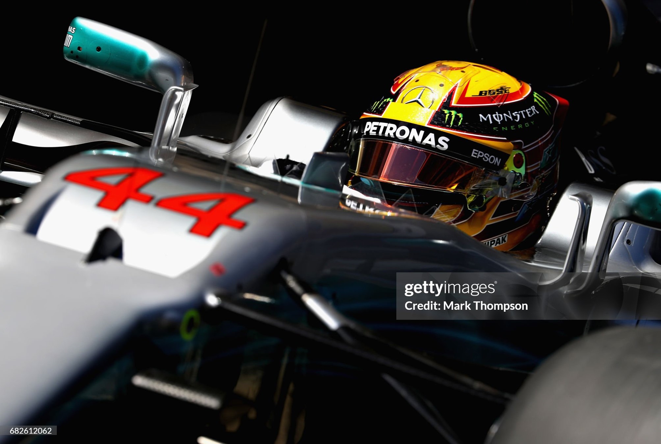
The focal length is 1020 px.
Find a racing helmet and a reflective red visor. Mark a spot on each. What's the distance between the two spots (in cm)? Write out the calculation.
Racing helmet: pixel (461, 151), depth: about 140.5 cm
Reflective red visor: pixel (411, 166), depth: about 141.5 cm
Gap across the image: about 7.1 cm
Depth gap = 141.5 - 140.5 = 1.0 cm
Distance = sqrt(gap across the image^2 + depth gap^2) = sqrt(7.1^2 + 1.0^2) = 7.2 cm
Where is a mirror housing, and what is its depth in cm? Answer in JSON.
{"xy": [138, 72], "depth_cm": 116.3}
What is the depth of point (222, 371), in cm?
86.9
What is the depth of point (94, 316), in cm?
82.4
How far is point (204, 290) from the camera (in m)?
0.840
